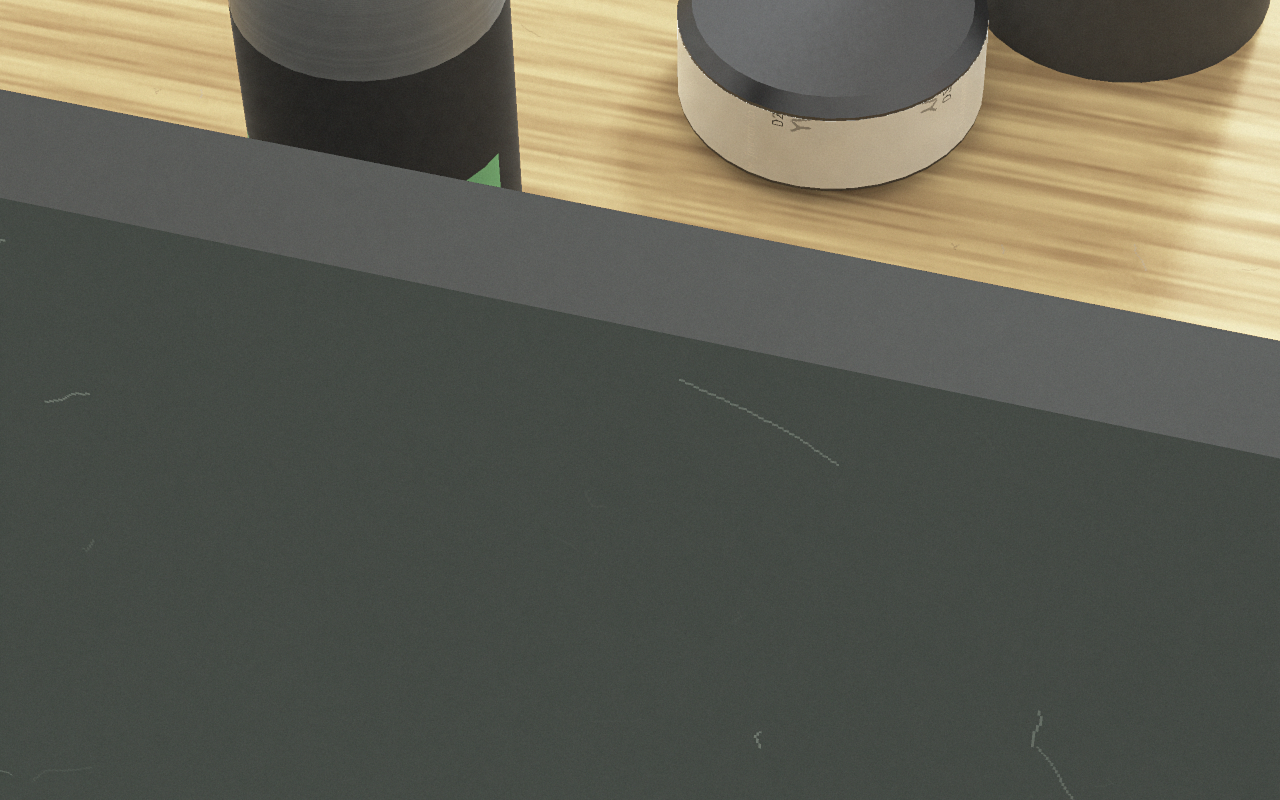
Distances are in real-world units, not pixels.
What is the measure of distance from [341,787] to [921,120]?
0.394 m

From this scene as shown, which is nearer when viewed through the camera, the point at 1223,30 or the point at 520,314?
the point at 520,314

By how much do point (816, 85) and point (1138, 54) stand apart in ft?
0.333

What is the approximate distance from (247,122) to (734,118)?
15.3 cm

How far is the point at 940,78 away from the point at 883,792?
416mm

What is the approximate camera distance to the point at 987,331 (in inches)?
17.01

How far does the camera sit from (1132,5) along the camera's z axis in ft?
2.975

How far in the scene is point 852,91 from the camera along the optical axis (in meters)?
0.877

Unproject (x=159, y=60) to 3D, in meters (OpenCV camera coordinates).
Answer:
(-0.136, -0.096, 0.941)

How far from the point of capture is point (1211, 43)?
0.925 meters

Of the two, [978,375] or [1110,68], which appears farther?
[1110,68]

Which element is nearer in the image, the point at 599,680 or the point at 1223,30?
the point at 599,680

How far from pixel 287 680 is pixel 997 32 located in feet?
1.552

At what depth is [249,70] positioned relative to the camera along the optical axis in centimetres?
77.2

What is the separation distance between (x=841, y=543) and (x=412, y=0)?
0.316 m

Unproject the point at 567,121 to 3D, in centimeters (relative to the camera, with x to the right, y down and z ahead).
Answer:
(-2.0, -7.7, 92.2)

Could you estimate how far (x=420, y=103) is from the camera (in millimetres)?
763

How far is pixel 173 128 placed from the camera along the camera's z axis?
46.0 centimetres

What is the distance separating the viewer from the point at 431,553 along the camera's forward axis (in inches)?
19.03

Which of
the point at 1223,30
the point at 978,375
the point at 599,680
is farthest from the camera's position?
the point at 1223,30

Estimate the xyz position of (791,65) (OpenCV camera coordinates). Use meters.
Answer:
(0.040, -0.089, 0.884)

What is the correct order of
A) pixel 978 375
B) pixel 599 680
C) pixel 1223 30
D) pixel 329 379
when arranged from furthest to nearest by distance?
pixel 1223 30 > pixel 599 680 > pixel 329 379 > pixel 978 375

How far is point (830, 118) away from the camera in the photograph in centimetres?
87.6
